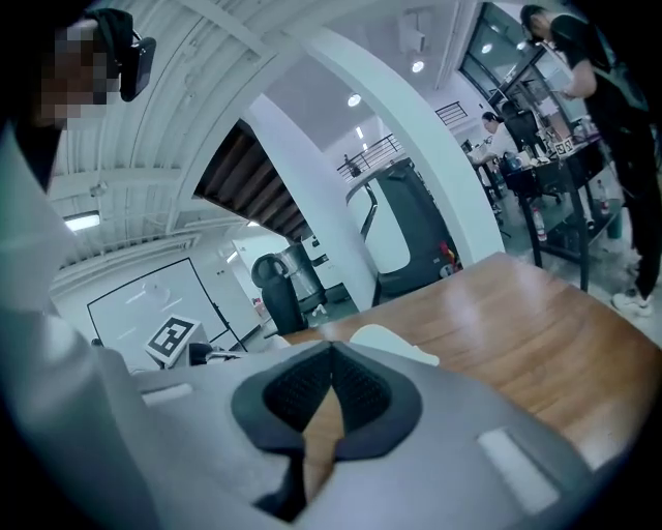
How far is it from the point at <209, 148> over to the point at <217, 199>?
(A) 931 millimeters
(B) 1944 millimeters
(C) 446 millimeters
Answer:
A
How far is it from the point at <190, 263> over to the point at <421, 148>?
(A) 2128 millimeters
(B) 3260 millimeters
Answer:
A
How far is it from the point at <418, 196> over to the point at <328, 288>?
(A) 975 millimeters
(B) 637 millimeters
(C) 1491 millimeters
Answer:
C
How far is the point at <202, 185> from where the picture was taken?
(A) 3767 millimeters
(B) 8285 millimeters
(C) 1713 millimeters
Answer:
C
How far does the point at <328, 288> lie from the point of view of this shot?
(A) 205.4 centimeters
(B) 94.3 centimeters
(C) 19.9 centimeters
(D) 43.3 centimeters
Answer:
A
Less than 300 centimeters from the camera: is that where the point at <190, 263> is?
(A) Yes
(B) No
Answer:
A
